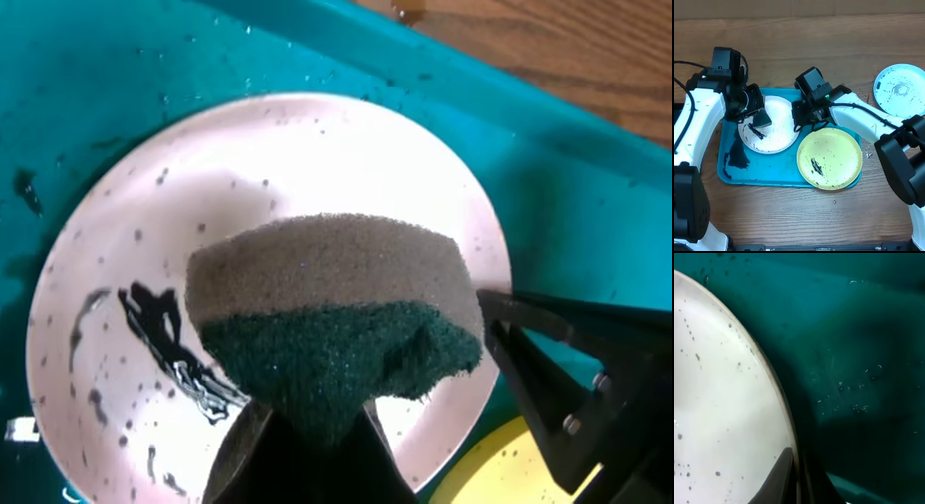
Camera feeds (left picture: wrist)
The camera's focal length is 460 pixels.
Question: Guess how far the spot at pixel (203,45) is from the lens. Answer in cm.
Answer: About 15.3 centimetres from the camera.

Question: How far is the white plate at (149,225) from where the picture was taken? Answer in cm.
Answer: Its depth is about 16.0 centimetres.

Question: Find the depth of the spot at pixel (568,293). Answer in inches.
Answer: Maybe 9.4 inches.

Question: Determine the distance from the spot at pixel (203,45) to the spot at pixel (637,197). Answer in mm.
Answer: Best guess: 223 millimetres.

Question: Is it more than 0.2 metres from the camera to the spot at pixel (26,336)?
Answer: no

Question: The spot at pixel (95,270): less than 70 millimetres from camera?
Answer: no

